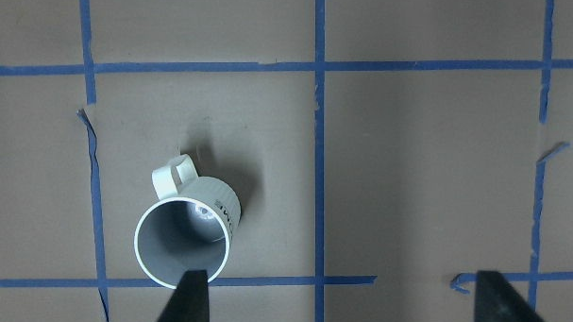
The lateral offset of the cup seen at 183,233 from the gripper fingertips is 13.7 centimetres left.
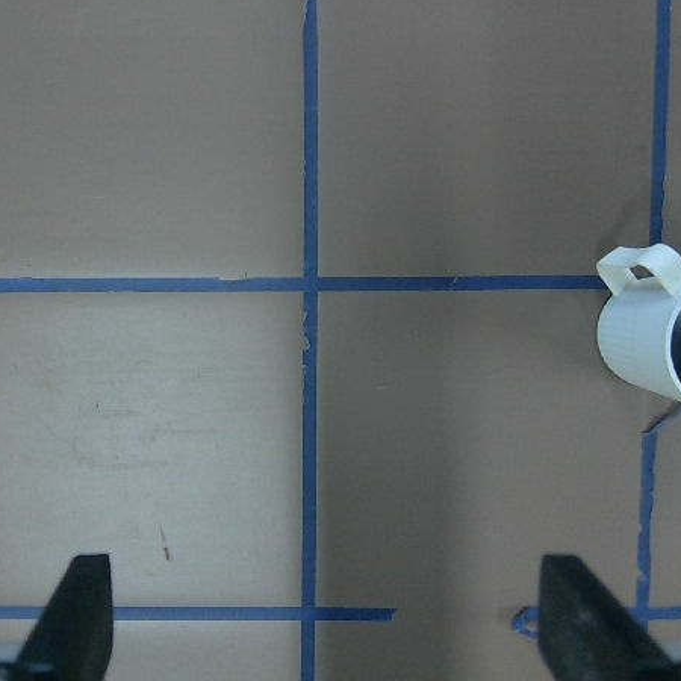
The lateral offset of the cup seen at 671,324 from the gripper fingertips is 21.8 centimetres right.
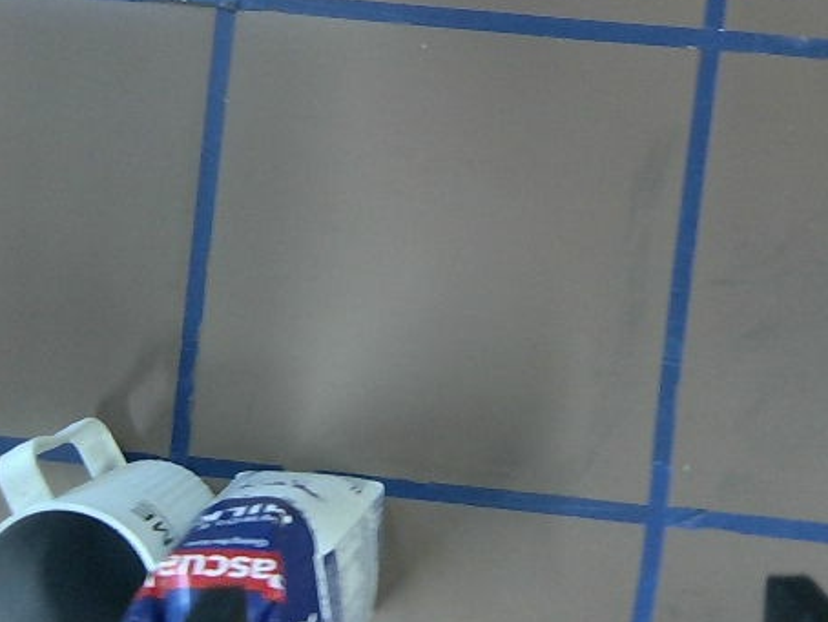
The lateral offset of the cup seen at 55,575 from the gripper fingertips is 19.0 centimetres left.
